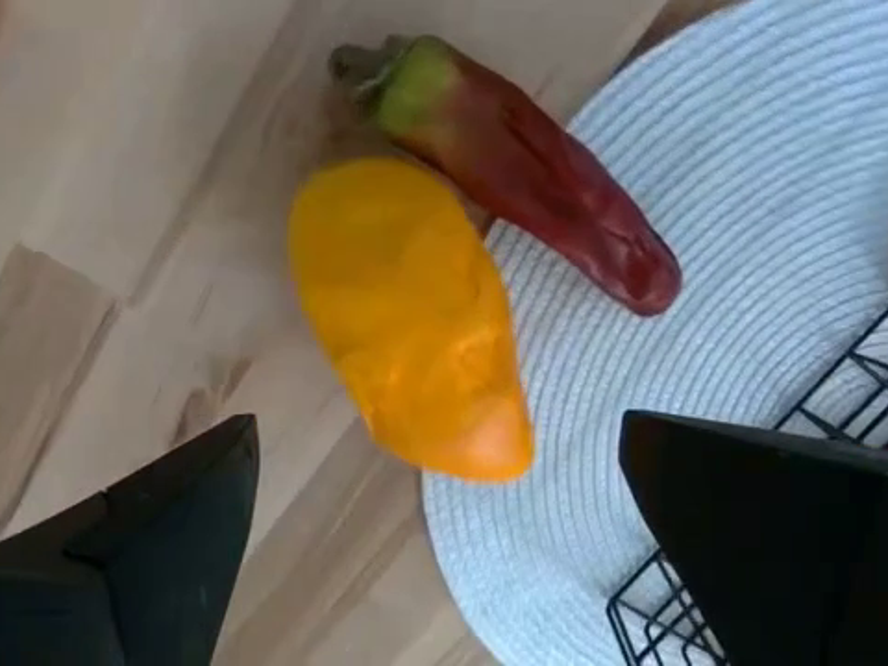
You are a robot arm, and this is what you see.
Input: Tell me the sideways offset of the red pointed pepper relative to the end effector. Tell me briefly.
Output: 3.6 cm to the right, roughly.
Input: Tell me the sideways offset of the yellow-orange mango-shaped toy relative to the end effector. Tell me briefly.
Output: 0.2 cm to the left, roughly.
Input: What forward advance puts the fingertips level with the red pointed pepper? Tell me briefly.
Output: About 9.6 cm, forward only.
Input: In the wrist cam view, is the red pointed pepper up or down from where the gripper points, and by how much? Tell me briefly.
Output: 3.9 cm up in the tool frame.
